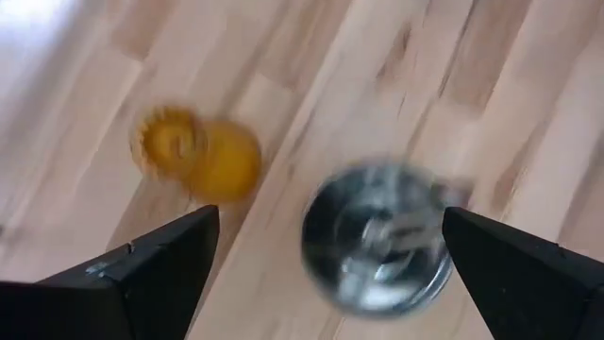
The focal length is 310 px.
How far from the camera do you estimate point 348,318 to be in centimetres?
24.0

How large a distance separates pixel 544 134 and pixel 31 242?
1.412 feet

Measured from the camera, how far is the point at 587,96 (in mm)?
261

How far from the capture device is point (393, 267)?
15.5cm

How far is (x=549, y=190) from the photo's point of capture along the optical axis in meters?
0.253

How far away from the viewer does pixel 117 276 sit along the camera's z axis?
0.061 m

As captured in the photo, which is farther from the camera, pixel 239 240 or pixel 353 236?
pixel 239 240

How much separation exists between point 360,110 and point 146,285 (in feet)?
0.726

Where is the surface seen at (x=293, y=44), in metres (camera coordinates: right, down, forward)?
(-0.009, -0.110, 0.262)

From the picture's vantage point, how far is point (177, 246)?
79mm

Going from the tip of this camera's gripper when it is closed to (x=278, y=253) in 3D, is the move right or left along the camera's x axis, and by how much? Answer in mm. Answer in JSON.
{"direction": "left", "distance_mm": 30}

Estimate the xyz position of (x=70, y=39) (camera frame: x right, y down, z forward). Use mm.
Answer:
(-201, -115, 260)

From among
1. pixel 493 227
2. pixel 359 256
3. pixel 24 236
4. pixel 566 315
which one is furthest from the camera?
pixel 24 236

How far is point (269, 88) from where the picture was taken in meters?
0.258

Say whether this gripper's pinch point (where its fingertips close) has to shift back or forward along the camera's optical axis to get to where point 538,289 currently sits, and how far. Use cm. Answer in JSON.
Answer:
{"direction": "back", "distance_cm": 4.1}

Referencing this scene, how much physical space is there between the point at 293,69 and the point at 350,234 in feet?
0.526

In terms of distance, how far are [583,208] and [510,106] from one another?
0.103 metres

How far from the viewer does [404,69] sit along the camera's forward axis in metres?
0.262

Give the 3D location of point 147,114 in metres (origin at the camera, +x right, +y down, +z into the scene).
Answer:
(-0.131, -0.048, 0.254)

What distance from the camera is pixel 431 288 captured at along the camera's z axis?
0.504 feet

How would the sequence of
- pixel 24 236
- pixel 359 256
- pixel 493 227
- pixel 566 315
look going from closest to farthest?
1. pixel 566 315
2. pixel 493 227
3. pixel 359 256
4. pixel 24 236

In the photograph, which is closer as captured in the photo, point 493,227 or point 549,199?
point 493,227

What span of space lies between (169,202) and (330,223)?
0.150 m

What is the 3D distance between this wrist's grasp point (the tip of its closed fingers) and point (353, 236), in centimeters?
5.3

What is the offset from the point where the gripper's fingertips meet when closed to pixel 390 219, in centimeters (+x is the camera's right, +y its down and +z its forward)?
(3.5, 0.5, 5.0)

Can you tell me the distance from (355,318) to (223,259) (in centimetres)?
11.5

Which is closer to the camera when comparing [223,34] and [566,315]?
[566,315]
